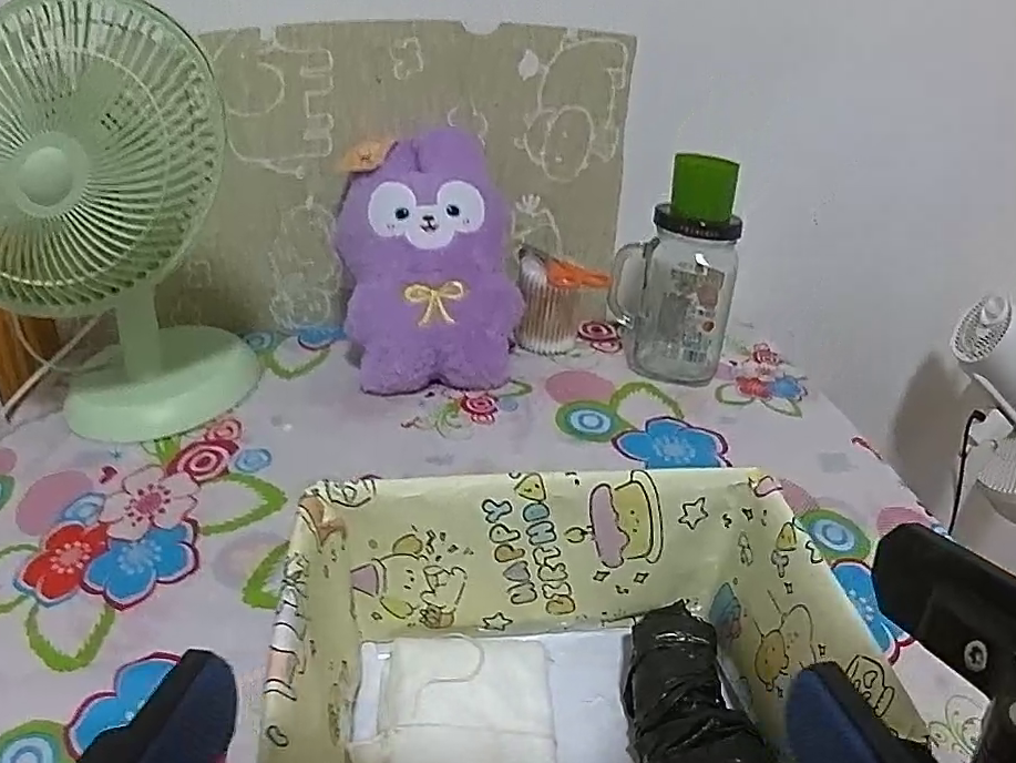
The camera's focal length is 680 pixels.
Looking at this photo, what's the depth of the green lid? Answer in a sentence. The distance between the lens and the green lid is 0.469 m.
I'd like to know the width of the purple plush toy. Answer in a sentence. The physical width of the purple plush toy comes out to 0.121 m.
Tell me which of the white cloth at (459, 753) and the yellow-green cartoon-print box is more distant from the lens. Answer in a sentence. Of the white cloth at (459, 753) and the yellow-green cartoon-print box, the one farther from the camera is the yellow-green cartoon-print box.
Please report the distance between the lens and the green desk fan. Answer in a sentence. The distance between the lens and the green desk fan is 0.294 m.
